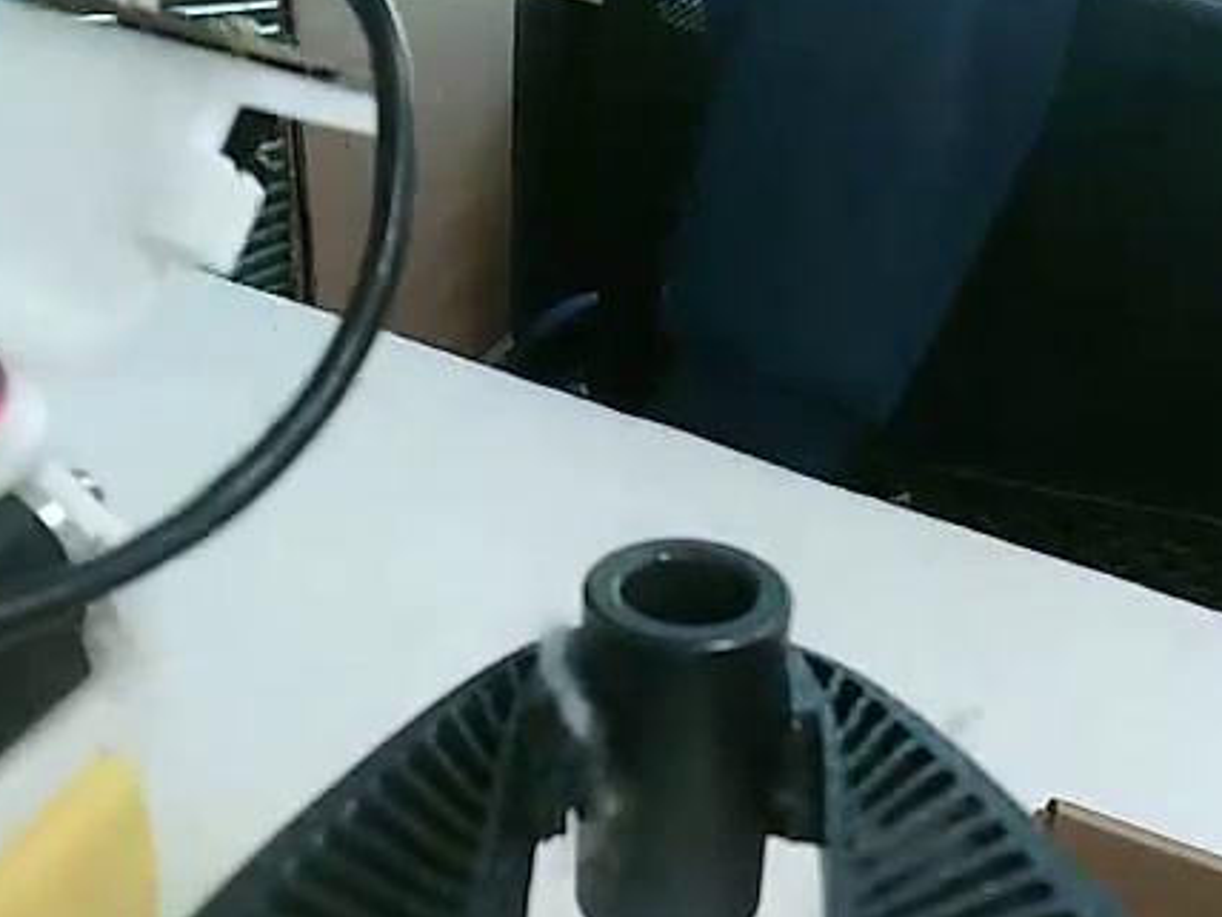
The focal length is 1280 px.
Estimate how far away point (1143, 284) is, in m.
0.661
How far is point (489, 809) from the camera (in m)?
0.105
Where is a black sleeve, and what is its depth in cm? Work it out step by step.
Pixel: (683, 741)
Edge pixels: (582, 765), (795, 726)
Size in the image = √((795 - 582)² + (765 - 726)²) = 217 px
Real size ≈ 2.1 cm
Distance = focal length × real size / size in the image = 1280 × 2.1 / 217 = 12.4 cm
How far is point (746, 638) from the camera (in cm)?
11.7
